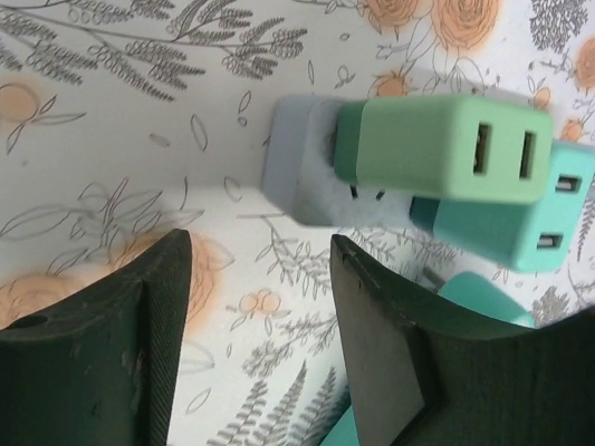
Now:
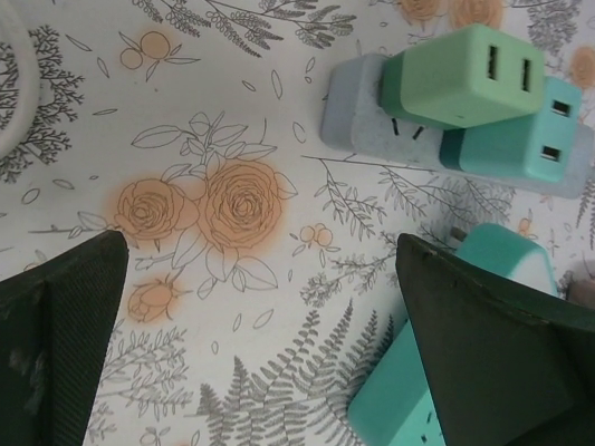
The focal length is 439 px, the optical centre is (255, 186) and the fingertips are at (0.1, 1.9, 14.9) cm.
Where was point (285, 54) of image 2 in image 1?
[208, 92]
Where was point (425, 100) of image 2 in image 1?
[388, 183]
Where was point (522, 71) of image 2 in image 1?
[522, 151]
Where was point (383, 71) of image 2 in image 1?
[337, 123]
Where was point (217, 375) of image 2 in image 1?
out of view
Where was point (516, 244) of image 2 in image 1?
[491, 297]
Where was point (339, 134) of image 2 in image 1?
[283, 193]
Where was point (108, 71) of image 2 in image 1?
out of view
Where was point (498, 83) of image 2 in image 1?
[487, 177]
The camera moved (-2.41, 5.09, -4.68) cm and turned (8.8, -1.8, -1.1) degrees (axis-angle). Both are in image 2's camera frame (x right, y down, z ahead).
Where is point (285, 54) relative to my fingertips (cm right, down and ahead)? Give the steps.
Match in image 1: (208, 92)
Lens distortion: small
Corrected for the turn = (208, 92) rotated by (-8.8, 1.8, 1.1) degrees = (224, 160)
Disparity in y = 160 − 54 = 106 px
Pixels from centre = 160 − 186 = -26 px
Depth = (focal length × move down − pixels from centre × move ahead) / disparity = (439 × 5.09 − (-26) × (-4.68)) / 106 = (2234.51 − 121.68) / 106 = 2112.83 / 106 = 19.9 cm
Right of the camera = (x − centre x) × depth / focal length = (285 − 255) × 19.9 / 439 = 1.4 cm
Down from the camera = (y − centre y) × depth / focal length = (54 − 186) × 19.9 / 439 = -6.0 cm
From the fingertips = (right, down, depth) − fingertips = (1.4, -6.0, 19.9) − (0.1, 1.9, 14.9) = (1.3, -7.9, 5.0) cm
Would closing now pinch that exact spot? no
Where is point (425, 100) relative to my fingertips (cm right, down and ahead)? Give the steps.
Match in image 1: (388, 183)
Lens distortion: small
Corrected for the turn = (388, 183) rotated by (-8.8, 1.8, 1.1) degrees = (404, 254)
Disparity in y = 254 − 100 = 154 px
Pixels from centre = 254 − 186 = 68 px
Depth = (focal length × move down − pixels from centre × move ahead) / disparity = (439 × 5.09 − 68 × (-4.68)) / 154 = (2234.51 − (-318.24)) / 154 = 2552.75 / 154 = 16.6 cm
Right of the camera = (x − centre x) × depth / focal length = (425 − 255) × 16.6 / 439 = 6.4 cm
Down from the camera = (y − centre y) × depth / focal length = (100 − 186) × 16.6 / 439 = -3.3 cm
From the fingertips = (right, down, depth) − fingertips = (6.4, -3.3, 16.6) − (0.1, 1.9, 14.9) = (6.3, -5.2, 1.7) cm
Would closing now pinch that exact spot? no
